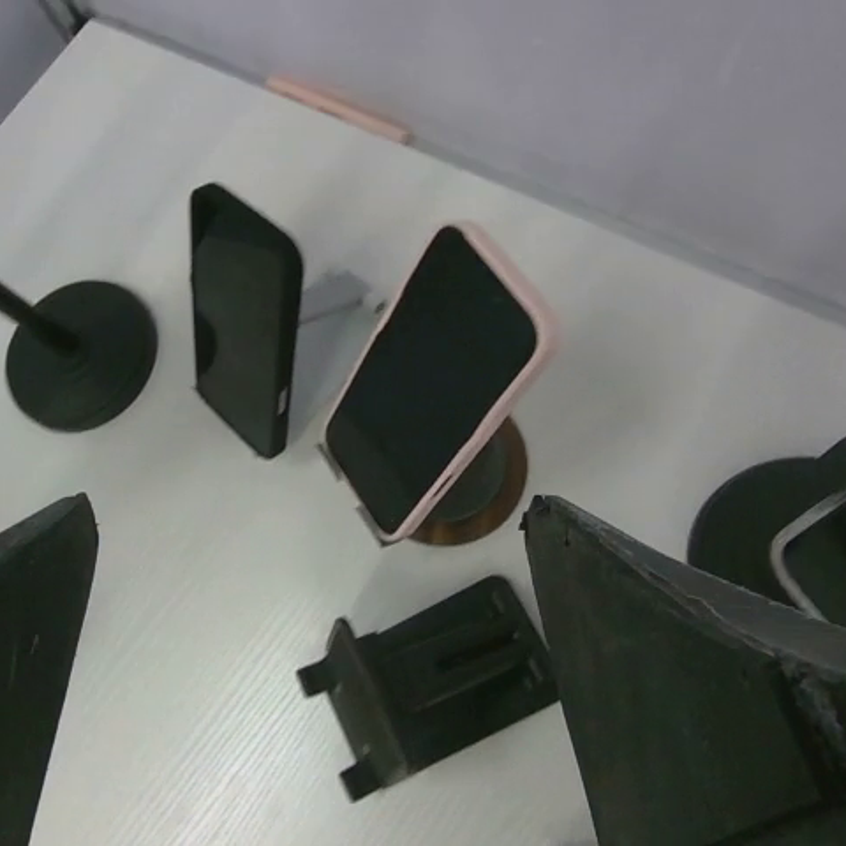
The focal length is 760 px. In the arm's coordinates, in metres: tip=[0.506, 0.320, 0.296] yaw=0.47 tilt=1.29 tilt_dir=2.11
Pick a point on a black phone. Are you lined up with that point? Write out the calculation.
Black phone: pixel (245, 254)
Spot straight below the gripper: (430, 640)
Error right in the picture ~ -0.069 m
Error up in the picture ~ 0.169 m
Picture right, in the arm's axes = (cos(yaw), sin(yaw)) = (cos(0.47), sin(0.47)) = (0.892, 0.453)
Picture up, in the arm's axes = (-sin(yaw), cos(yaw)) = (-0.453, 0.892)
Move = error right * picture right + error up * picture up = -0.069 * (0.892, 0.453) + 0.169 * (-0.453, 0.892) = (-0.138, 0.119) m
Goal = tip + move = (0.506, 0.320) + (-0.138, 0.119) = (0.368, 0.439) m
Length of the move = sqrt((-0.138)**2 + 0.119**2) = 0.182 m
Lined up (within 0.02 m)? 0.182 >= 0.02, so no
